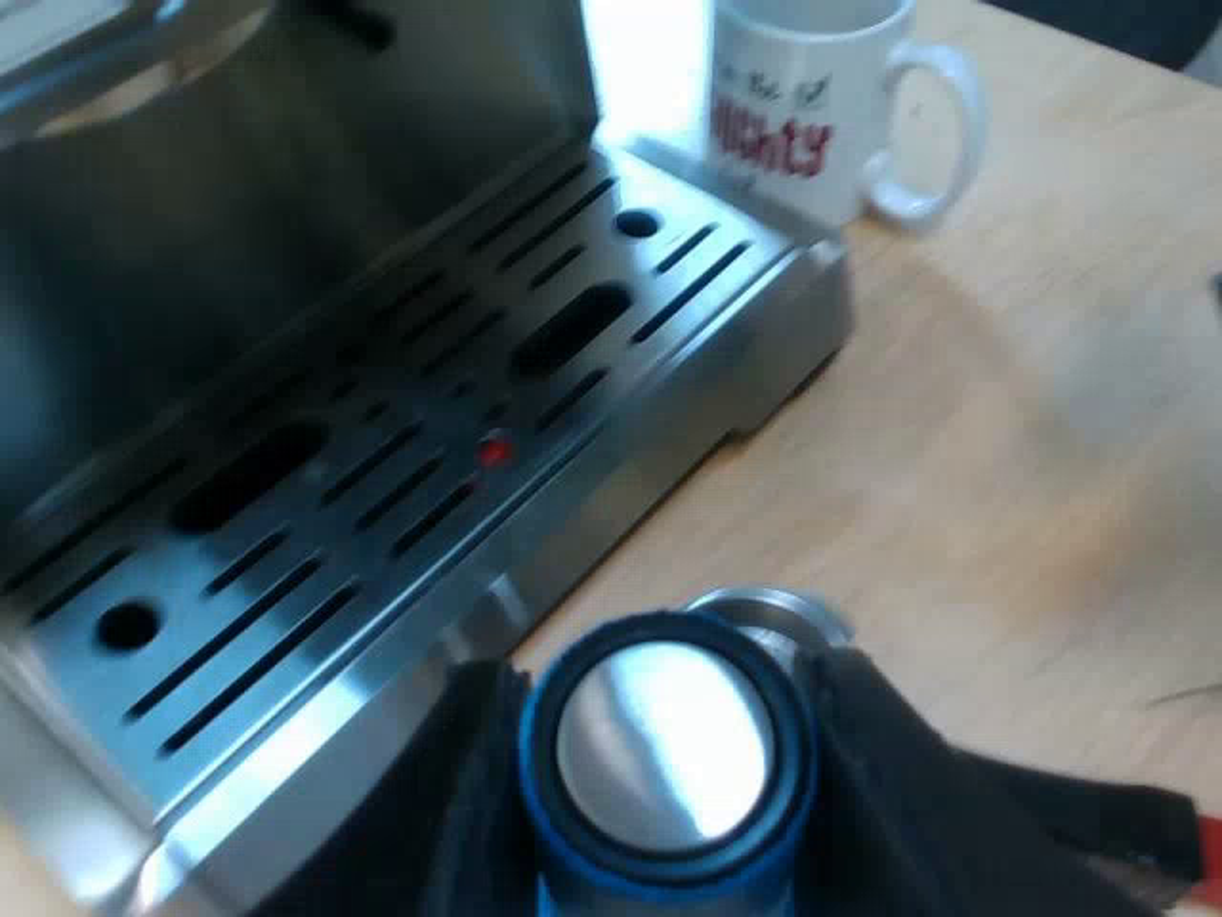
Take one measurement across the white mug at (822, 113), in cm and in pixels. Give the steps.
Physical span ≈ 11.3 cm
Edges: (707, 113), (982, 113)
Span in the image = 982 - 707 = 275 px
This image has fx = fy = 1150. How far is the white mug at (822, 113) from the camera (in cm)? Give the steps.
Distance from the camera = focal length · physical span / span in the image = 1150 · 11.3 / 275 = 47.3 cm
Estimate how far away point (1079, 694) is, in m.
0.371
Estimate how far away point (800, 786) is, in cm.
9.4
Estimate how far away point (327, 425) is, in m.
0.376
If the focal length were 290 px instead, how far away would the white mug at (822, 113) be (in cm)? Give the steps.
Distance from the camera = focal length · physical span / span in the image = 290 · 11.3 / 275 = 11.9 cm
